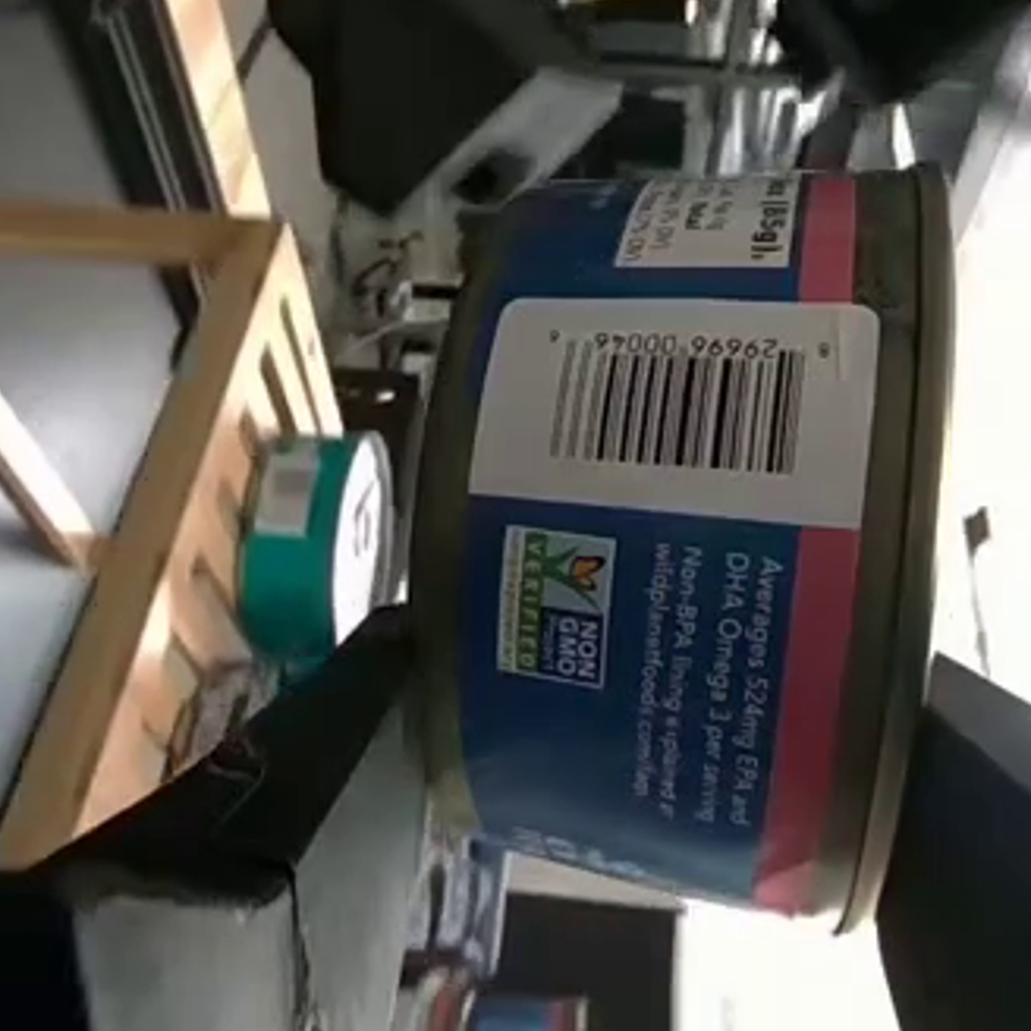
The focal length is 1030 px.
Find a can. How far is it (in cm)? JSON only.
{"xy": [680, 479], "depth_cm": 8.6}
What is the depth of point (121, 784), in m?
0.259
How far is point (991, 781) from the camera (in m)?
0.070
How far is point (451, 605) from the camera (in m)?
0.094
